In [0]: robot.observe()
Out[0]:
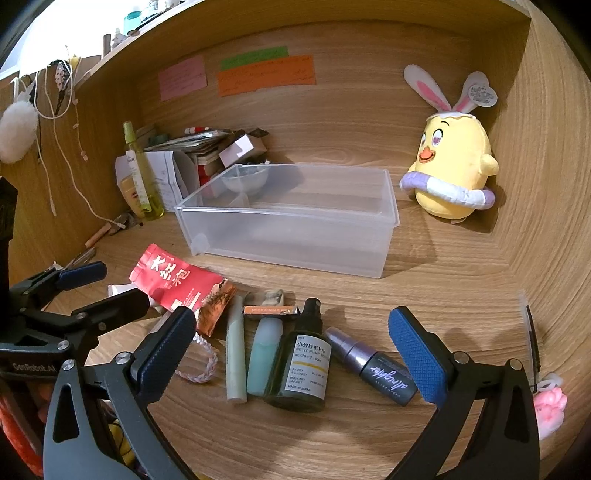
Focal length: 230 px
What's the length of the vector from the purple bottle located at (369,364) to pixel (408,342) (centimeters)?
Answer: 6.9 centimeters
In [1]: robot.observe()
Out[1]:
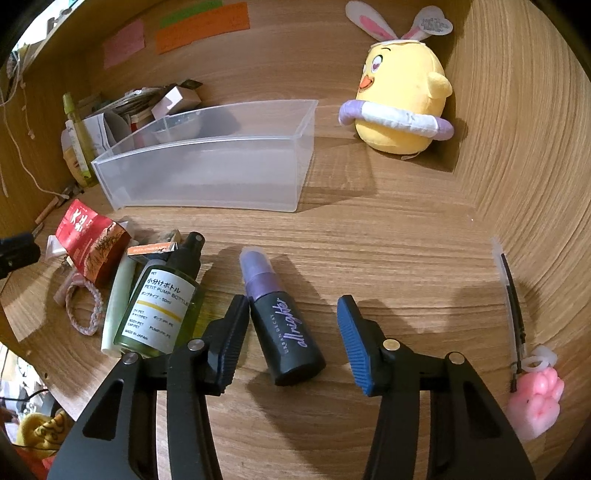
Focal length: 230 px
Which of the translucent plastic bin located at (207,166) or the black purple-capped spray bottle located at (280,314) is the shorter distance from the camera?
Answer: the black purple-capped spray bottle
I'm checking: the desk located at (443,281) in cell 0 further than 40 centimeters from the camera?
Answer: no
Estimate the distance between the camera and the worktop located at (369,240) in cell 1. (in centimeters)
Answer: 17.5 centimeters
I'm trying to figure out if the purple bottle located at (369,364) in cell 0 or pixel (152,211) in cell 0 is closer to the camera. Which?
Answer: the purple bottle located at (369,364) in cell 0
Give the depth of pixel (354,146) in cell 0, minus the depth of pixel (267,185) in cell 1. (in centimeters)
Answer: 22.4 centimeters
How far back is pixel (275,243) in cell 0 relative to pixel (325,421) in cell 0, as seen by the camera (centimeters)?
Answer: 12.4 centimeters
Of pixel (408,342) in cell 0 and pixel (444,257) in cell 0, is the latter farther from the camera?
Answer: yes
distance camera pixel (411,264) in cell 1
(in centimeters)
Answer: 15.4 centimeters
